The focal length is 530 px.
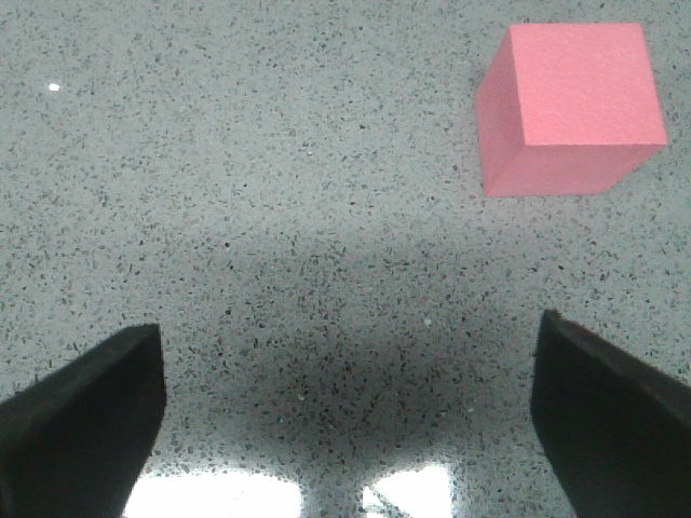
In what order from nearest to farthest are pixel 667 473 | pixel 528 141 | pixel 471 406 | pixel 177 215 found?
pixel 667 473
pixel 528 141
pixel 471 406
pixel 177 215

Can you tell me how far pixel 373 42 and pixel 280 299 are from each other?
15.1cm

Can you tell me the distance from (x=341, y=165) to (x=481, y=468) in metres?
0.156

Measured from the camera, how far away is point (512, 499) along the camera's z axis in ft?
0.750

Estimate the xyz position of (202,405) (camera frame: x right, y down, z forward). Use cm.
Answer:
(-6.4, 7.6, 23.6)

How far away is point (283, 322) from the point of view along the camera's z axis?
24.8 cm

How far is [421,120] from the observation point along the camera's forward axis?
0.281 m

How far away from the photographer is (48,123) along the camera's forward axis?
10.81 inches

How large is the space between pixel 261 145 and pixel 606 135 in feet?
0.526

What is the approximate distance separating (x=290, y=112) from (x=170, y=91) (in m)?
0.065

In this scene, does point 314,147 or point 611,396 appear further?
point 314,147

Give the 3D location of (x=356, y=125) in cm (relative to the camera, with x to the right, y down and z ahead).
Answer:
(0.5, -5.8, 27.9)

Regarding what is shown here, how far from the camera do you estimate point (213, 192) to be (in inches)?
10.48

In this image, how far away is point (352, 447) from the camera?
233 mm

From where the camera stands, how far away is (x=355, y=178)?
27.0cm

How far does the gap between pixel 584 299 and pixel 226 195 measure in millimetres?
182

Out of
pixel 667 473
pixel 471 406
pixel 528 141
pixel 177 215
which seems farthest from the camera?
pixel 177 215

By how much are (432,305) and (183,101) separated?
0.547 feet

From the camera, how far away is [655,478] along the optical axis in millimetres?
69

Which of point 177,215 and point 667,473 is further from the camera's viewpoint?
point 177,215

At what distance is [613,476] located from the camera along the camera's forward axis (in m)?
0.078

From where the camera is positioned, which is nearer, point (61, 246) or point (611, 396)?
point (611, 396)

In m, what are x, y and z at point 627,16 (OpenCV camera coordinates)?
(0.160, -0.124, 0.304)
